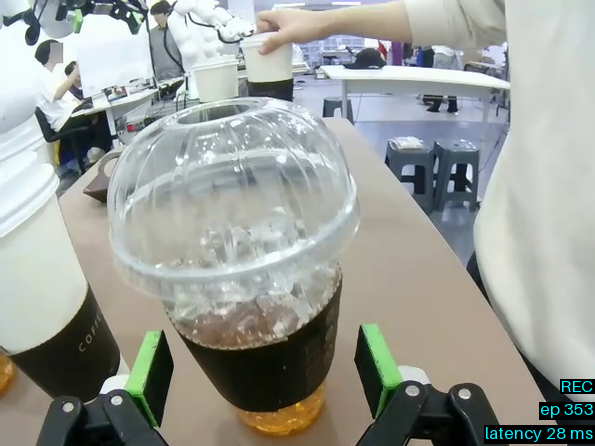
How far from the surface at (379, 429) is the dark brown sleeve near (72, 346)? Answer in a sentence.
That's roughly 16.3 cm.
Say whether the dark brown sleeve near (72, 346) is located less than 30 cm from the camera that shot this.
yes
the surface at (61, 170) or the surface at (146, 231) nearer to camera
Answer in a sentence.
The surface at (146, 231) is the nearer one.
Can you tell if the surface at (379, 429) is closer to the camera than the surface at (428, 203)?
yes
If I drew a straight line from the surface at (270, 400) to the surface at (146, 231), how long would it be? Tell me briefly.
Estimated: 9.4 cm.
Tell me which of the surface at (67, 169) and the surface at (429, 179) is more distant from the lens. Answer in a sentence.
The surface at (67, 169) is farther.
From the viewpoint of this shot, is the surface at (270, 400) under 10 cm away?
no
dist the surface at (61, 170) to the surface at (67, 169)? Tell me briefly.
Roughly 7.0 cm.
